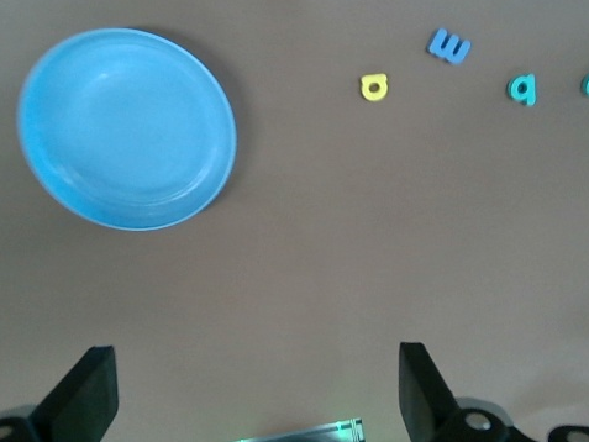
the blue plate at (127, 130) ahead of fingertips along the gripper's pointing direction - 31.0 centimeters.
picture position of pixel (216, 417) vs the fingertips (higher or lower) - Lower.
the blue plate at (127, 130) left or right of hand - Left.
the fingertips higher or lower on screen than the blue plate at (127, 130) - Lower.
